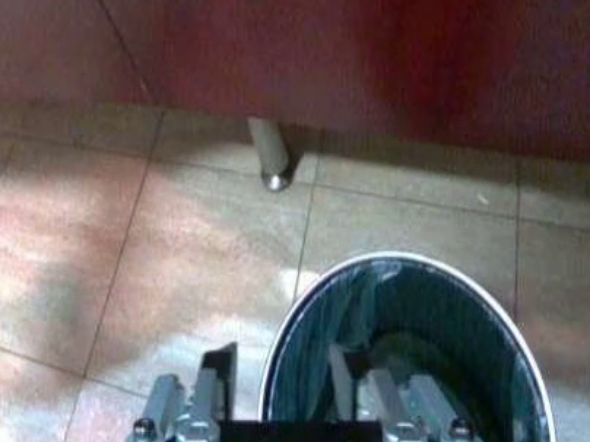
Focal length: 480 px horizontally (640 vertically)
the trash bin at (476, 334) distance from viewpoint - 0.454 meters.
pixel (558, 31) camera range - 0.418 meters.
dist the trash bin at (476, 334) to pixel (414, 22) - 0.225 meters.
pixel (133, 321)/pixel (414, 22) closer to camera - Pixel (414, 22).
further back: pixel (489, 51) or pixel (546, 222) - Pixel (546, 222).
pixel (498, 54) z distance from camera - 0.451 meters.
depth reading for pixel (206, 161) - 0.840 meters.
pixel (498, 54) distance from pixel (546, 222) - 0.337 meters.
